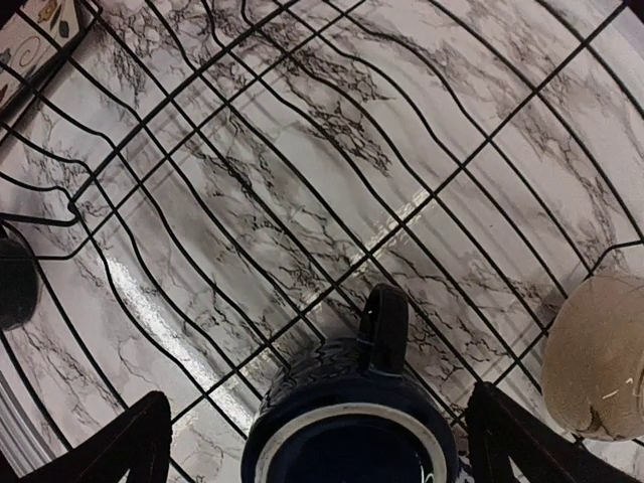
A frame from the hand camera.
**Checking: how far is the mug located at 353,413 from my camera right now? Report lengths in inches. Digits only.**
4.1

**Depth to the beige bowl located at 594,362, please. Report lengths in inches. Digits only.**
5.4

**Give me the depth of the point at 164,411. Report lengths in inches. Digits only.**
3.6

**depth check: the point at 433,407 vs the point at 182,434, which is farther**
point at 182,434

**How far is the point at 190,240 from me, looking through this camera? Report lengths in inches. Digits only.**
8.9

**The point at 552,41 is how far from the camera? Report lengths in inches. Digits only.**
8.7

